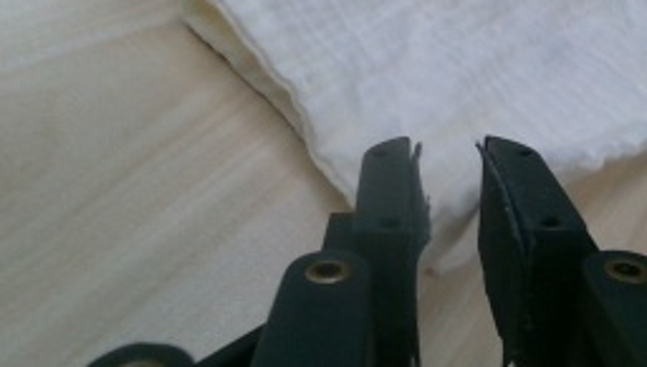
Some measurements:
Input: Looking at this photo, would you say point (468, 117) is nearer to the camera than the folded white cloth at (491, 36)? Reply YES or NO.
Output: YES
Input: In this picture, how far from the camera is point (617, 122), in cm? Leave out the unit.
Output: 18.2
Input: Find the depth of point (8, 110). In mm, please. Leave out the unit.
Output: 150
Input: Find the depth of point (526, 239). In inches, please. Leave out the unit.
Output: 2.9
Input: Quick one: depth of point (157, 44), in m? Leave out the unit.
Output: 0.173
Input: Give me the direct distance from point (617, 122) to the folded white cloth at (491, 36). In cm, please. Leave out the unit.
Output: 5.5
